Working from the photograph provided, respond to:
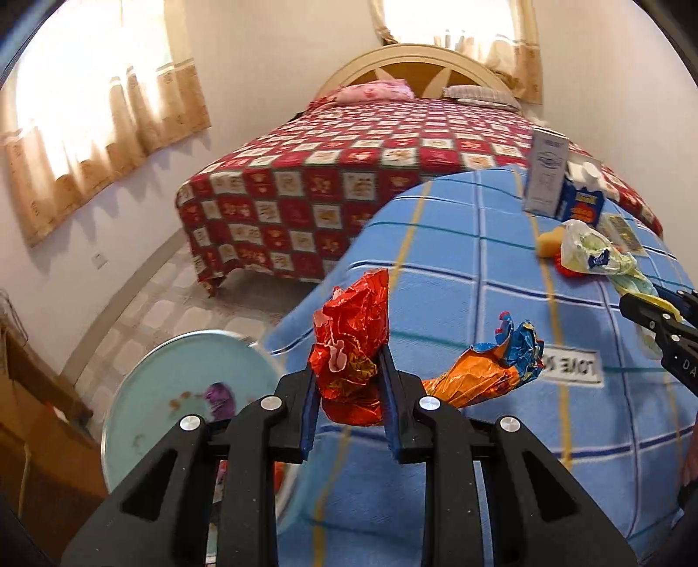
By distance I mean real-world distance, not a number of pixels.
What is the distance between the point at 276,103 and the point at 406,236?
108.63 inches

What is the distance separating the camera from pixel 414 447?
0.060 m

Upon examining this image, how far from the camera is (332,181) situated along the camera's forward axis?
25.37 inches

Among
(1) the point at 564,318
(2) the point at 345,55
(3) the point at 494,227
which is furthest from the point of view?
(2) the point at 345,55

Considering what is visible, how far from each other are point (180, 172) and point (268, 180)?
1357mm

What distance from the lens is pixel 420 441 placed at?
0.062 meters

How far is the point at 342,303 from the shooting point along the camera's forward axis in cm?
9.5

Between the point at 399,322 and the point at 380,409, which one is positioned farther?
the point at 399,322

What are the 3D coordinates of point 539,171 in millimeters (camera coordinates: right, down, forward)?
(264, -160, 280)

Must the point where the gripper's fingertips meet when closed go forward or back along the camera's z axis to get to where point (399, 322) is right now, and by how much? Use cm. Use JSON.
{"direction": "forward", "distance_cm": 7.1}

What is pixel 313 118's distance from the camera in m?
1.324

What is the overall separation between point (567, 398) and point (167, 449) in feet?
0.737

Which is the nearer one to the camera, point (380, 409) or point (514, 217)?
point (380, 409)

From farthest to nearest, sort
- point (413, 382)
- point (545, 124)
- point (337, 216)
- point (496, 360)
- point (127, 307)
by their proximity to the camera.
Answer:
1. point (545, 124)
2. point (127, 307)
3. point (337, 216)
4. point (496, 360)
5. point (413, 382)

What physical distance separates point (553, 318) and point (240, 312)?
111.3cm

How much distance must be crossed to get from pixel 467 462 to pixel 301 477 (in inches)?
5.23

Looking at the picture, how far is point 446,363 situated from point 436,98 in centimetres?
248.4

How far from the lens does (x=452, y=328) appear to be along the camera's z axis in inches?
7.59

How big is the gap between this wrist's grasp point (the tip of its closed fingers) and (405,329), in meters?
0.078

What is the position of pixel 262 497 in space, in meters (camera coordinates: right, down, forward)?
(-0.018, 0.044, 0.041)

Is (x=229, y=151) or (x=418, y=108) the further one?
(x=229, y=151)

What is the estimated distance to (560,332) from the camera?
17.8 cm

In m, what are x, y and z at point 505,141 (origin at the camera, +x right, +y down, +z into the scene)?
(0.459, -0.427, 0.607)

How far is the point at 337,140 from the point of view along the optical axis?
0.741m

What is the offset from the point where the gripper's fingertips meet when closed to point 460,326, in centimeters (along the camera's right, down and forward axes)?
(8.6, -0.4, 6.4)

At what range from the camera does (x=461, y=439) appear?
5.7cm

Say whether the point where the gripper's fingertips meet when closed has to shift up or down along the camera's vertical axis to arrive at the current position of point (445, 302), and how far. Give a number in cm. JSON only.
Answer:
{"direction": "up", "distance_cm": 2.2}
